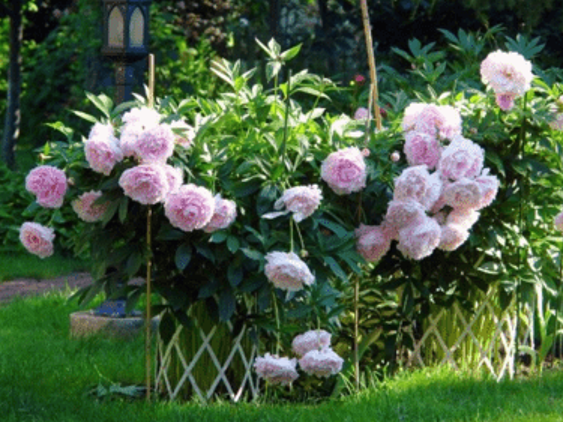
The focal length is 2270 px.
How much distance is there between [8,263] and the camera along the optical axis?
16.3 metres

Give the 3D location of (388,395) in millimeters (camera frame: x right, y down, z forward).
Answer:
(409, 708, 8711)

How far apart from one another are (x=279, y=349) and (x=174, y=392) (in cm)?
56

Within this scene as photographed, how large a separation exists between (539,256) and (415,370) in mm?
733

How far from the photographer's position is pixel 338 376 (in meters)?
9.18

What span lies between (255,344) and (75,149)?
106cm

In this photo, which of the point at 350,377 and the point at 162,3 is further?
the point at 162,3

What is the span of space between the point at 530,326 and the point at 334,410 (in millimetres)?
1558

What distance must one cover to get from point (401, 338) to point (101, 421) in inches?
59.7

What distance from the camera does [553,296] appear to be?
9.73 meters

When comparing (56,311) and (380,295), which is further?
(56,311)

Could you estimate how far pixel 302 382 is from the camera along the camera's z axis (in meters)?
9.32

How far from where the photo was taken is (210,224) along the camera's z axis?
8389 mm

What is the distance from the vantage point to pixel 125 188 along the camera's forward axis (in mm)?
8102

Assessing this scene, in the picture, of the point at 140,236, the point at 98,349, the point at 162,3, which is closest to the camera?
the point at 140,236

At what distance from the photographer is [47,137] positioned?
83.8 ft

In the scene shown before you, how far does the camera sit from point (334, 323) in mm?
9244

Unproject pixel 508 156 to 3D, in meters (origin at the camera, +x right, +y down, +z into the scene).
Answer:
(0.95, -0.23, 9.46)

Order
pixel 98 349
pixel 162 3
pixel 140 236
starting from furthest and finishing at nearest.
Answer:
pixel 162 3
pixel 98 349
pixel 140 236

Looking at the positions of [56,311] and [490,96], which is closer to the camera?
[490,96]

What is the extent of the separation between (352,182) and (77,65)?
1461 centimetres

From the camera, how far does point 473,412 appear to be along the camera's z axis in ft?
27.5

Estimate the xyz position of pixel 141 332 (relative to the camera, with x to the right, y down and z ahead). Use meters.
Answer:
(-0.73, 0.64, 11.90)
